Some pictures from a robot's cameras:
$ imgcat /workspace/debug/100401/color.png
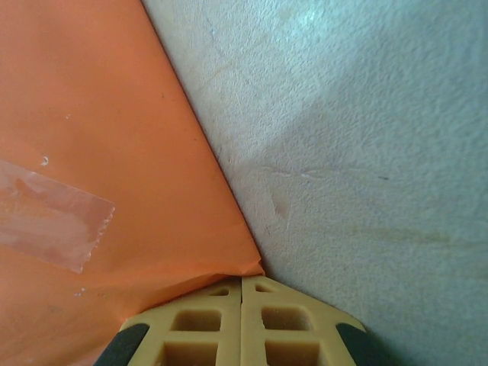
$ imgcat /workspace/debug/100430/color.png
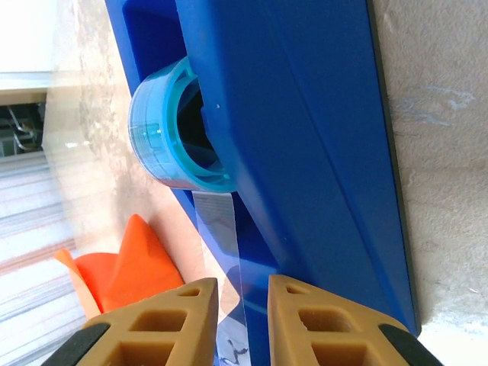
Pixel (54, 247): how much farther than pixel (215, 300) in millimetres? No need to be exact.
Estimated 712 mm.
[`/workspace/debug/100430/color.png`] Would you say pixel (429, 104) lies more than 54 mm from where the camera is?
Yes.
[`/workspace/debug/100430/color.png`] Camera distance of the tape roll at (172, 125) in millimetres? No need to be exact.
About 73 mm from the camera.
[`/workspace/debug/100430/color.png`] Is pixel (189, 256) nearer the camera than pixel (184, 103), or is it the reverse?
It's pixel (184, 103).
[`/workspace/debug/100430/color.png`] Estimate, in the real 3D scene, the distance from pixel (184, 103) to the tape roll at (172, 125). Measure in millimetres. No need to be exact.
7 mm or so.
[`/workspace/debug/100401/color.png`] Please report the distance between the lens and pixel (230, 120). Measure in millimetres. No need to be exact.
About 87 mm from the camera.
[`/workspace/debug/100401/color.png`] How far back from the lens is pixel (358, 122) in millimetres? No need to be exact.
The depth is 51 mm.
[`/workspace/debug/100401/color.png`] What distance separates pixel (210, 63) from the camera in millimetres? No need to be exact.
It's 88 mm away.
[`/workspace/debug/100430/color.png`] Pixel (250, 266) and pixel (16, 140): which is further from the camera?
It's pixel (16, 140).
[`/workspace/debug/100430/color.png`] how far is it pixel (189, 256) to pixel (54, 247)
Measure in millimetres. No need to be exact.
Roughly 712 mm in a straight line.
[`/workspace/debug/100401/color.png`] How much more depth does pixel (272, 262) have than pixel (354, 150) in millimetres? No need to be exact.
About 35 mm.
